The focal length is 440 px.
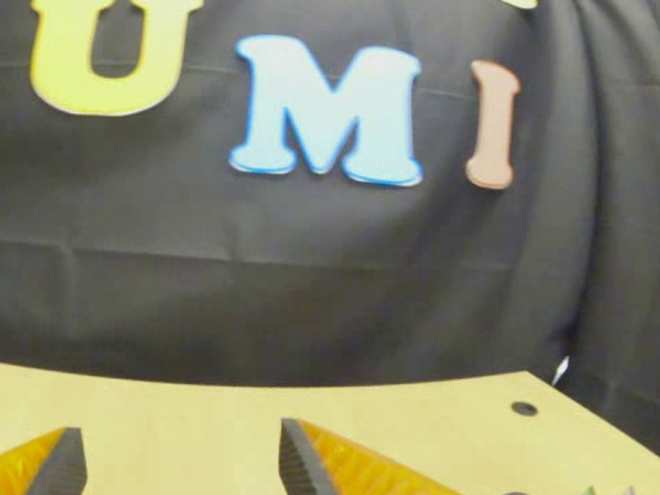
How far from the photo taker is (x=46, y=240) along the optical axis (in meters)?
0.776

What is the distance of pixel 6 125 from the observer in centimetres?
70.2

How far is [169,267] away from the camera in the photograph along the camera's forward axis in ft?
2.821

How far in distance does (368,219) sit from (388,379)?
0.462 metres

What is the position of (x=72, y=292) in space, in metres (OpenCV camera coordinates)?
(-0.550, 0.117, 0.810)

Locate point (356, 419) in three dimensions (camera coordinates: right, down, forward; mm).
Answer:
(66, 337, 712)

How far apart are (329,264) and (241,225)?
0.217 m

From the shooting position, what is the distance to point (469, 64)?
0.978 meters

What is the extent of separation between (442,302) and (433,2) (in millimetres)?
848

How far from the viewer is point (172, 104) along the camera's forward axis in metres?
0.801

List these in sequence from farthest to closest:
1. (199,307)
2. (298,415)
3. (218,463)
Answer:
(199,307) → (298,415) → (218,463)

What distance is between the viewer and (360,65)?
2.925 ft

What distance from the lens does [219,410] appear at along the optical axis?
654 mm

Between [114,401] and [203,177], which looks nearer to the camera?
[114,401]

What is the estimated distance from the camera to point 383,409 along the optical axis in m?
0.770

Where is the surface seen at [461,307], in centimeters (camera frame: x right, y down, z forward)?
(35.1, 17.0, 108.5)

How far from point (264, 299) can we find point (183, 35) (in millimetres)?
675

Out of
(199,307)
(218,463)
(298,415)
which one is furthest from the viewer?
(199,307)

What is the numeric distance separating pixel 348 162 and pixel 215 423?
0.643 metres

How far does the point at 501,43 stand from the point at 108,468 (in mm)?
1330

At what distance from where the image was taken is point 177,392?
0.677 metres

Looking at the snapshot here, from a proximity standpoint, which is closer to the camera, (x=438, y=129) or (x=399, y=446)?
(x=399, y=446)
